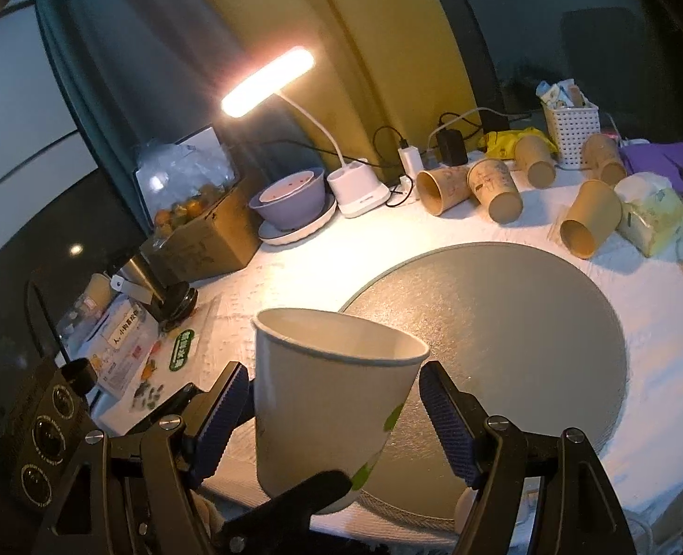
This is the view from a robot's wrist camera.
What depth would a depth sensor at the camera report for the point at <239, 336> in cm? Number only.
38.8
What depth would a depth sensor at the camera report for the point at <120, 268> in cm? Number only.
43.8
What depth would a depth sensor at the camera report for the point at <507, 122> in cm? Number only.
46.3
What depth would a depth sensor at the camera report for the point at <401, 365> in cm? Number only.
8.5
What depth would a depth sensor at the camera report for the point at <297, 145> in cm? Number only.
55.7
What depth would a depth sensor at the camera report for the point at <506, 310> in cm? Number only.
24.7
